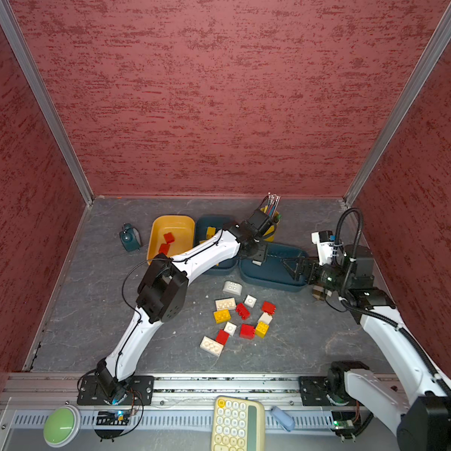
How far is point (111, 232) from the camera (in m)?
1.118
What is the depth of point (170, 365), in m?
0.798
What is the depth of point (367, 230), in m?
1.169
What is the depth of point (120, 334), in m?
0.854
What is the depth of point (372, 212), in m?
1.128
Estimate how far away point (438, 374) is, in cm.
43.6
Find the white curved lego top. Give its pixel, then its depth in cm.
(229, 286), 94.4 cm
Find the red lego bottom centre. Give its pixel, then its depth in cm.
(221, 337), 84.0 cm
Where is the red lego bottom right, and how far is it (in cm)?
(246, 331), 86.1 cm
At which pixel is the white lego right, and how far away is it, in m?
(265, 317), 0.883 m
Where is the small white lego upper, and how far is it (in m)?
(249, 300), 0.927 m
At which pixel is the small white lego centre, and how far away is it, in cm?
(230, 327), 86.3 cm
